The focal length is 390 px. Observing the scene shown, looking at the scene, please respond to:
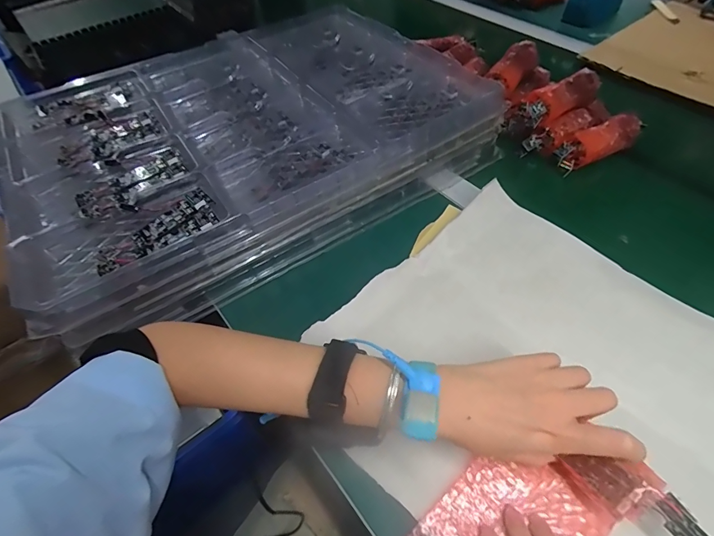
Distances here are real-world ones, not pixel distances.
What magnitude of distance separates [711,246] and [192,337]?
0.60 meters

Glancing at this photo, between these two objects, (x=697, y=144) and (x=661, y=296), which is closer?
(x=661, y=296)

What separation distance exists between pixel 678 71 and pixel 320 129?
61.2cm

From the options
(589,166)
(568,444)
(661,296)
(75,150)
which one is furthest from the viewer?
(589,166)

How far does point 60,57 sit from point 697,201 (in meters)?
1.09

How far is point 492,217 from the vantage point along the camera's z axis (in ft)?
1.44

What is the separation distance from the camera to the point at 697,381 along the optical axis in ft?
1.12

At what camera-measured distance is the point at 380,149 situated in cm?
42.4

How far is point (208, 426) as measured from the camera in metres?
0.72

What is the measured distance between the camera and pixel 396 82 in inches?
21.76

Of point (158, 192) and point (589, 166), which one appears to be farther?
point (589, 166)

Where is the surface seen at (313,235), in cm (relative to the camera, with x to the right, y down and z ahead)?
(-4.8, -3.7, 43.6)

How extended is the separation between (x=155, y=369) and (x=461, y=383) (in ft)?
0.68

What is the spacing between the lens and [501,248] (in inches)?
16.81

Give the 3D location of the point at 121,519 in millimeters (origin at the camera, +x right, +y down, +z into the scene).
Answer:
(-131, 140, 224)

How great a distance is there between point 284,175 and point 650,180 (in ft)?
1.55

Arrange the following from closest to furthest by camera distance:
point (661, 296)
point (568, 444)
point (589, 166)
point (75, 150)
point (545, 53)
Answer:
point (568, 444), point (661, 296), point (75, 150), point (589, 166), point (545, 53)

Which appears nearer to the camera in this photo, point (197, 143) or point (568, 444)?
point (568, 444)

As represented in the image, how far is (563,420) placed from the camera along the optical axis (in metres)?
0.26

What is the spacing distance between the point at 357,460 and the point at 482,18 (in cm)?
100.1

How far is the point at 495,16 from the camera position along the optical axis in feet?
2.93

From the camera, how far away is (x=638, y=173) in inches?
20.20

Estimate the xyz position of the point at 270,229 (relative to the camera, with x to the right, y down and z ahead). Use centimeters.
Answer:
(-8.7, -3.9, 39.8)
